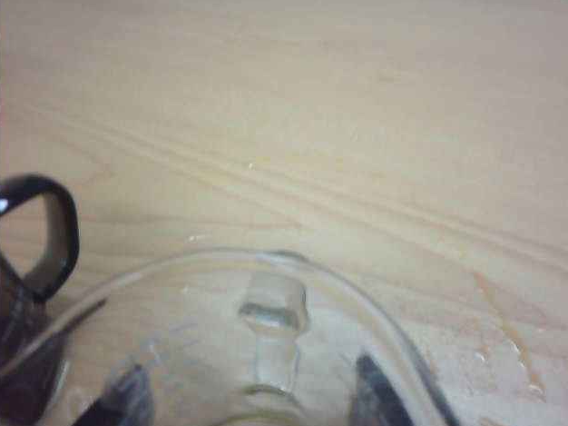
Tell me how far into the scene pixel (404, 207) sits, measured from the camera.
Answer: 16.6 cm.
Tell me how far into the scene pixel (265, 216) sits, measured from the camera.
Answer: 16.3 cm.
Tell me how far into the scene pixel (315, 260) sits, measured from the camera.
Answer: 14.6 cm.
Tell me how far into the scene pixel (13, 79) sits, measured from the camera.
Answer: 25.2 cm.
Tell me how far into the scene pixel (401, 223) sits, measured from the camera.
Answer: 15.9 cm.
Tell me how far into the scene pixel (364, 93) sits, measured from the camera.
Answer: 23.7 cm.
